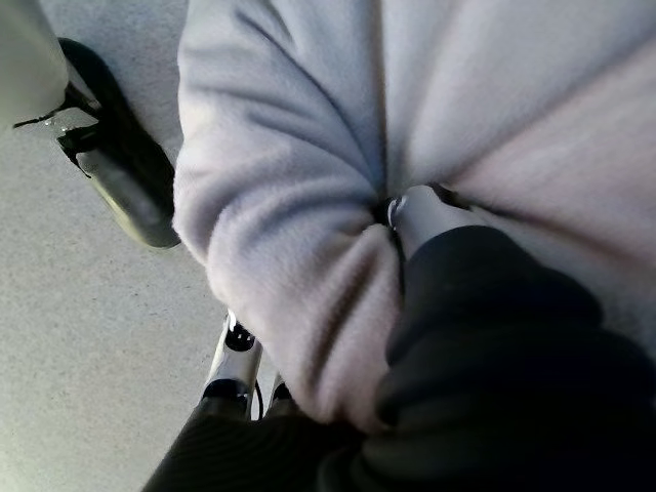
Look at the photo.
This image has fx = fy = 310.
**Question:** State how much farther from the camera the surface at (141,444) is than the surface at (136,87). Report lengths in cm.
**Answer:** 9.6 centimetres

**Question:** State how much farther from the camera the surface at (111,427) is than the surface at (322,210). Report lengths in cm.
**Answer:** 29.8 centimetres

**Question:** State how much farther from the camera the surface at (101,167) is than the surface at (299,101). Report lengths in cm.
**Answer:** 19.3 centimetres

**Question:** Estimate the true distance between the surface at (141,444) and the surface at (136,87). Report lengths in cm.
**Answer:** 40.8 centimetres

